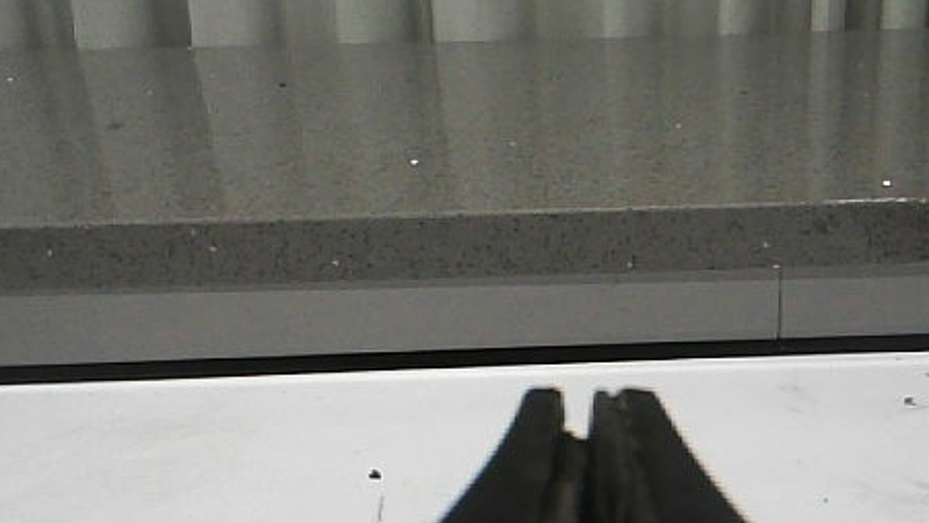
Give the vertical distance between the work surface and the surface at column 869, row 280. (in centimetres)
around 4.3cm
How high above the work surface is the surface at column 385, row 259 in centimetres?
around 6.8cm
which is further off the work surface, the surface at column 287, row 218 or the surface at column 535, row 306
the surface at column 287, row 218
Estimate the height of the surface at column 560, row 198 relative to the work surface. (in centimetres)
around 9.5cm
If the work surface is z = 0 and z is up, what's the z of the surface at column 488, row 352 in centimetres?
around 0.0cm
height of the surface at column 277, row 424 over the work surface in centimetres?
around 0.0cm
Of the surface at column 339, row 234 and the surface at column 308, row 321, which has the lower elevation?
the surface at column 308, row 321
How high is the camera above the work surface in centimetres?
around 26.8cm
